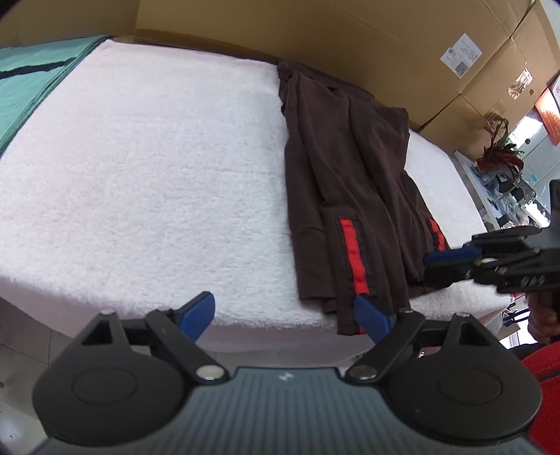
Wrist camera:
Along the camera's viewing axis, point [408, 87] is 43.4cm out.
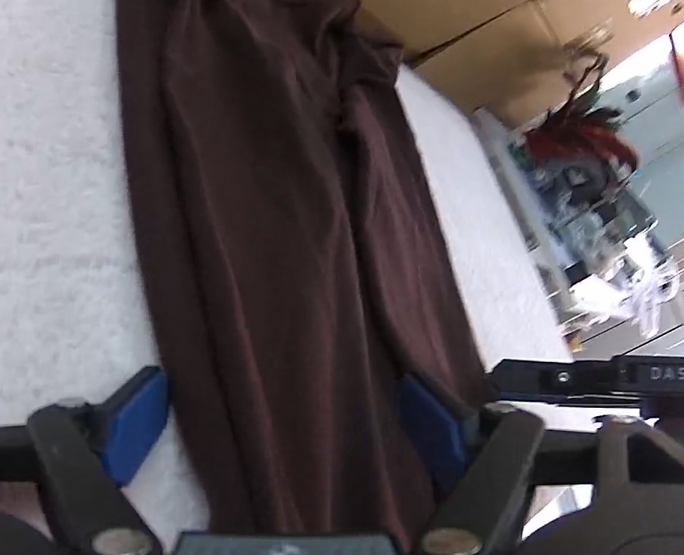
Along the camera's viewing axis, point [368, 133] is 27.7cm out.
